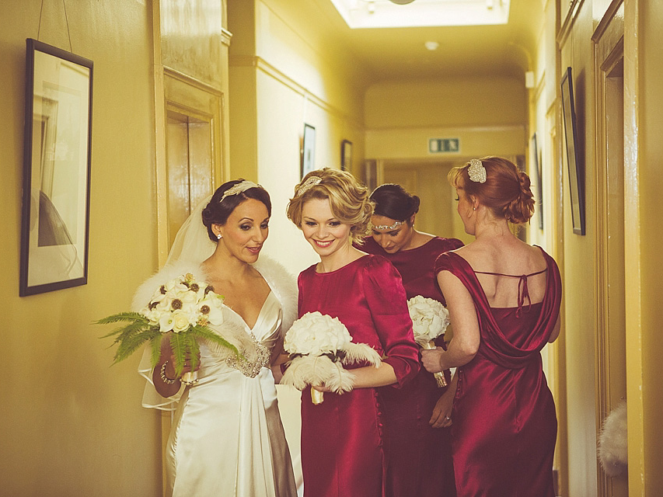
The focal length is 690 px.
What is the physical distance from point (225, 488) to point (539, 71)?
5.49 metres

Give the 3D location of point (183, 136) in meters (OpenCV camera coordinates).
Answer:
(-0.92, -0.70, 4.31)

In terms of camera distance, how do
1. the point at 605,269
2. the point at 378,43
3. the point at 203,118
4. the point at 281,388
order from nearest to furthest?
the point at 605,269, the point at 203,118, the point at 281,388, the point at 378,43

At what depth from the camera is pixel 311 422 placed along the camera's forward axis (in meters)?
2.70

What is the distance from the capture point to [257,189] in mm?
2981

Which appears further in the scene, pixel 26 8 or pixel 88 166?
pixel 88 166

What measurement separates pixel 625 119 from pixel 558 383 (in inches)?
133

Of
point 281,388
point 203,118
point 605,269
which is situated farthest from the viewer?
point 281,388

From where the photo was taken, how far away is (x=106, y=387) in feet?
10.1

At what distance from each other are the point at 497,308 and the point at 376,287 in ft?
1.69

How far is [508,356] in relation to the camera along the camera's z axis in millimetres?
2771

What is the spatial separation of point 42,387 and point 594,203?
2368 millimetres

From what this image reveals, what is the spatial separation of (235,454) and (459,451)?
3.01 feet

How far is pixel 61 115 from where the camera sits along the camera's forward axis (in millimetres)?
2616

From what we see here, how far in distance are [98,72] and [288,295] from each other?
51.0 inches

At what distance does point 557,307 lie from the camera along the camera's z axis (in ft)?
9.23

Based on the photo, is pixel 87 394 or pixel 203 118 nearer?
pixel 87 394

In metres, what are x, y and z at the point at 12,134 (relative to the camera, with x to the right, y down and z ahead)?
(-1.07, -0.38, 2.31)

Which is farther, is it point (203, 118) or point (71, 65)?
point (203, 118)

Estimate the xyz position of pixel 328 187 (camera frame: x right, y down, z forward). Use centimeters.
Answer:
(-1, -23, 263)

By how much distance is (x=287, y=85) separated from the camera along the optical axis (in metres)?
6.13

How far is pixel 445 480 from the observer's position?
3275 mm

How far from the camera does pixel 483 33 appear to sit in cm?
810
